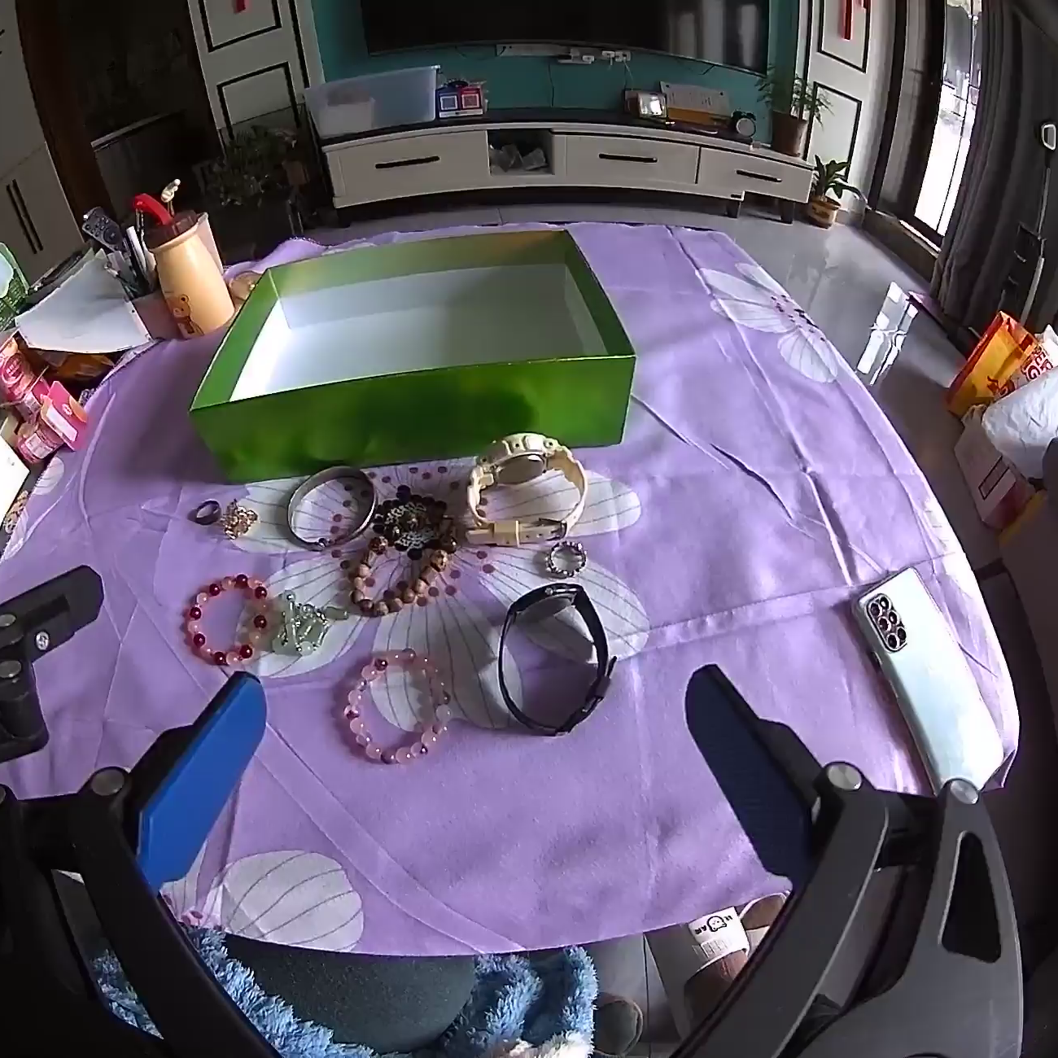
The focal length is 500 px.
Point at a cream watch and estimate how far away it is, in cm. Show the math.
Location: (520, 456)
Opposite edges: (526, 543), (528, 433)
Size in pixels = √((528 − 526)² + (543 − 433)²) = 110 px
Physical size ≈ 6.1 cm
Distance = focal length × physical size ÷ size in pixels = 500 × 6.1 ÷ 110 = 27.7 cm
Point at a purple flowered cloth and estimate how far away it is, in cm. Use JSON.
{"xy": [760, 490], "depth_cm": 29.5}
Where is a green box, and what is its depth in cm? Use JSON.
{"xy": [430, 347], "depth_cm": 39.9}
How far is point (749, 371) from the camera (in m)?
0.367
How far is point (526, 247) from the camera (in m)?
0.391
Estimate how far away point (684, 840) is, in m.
0.185
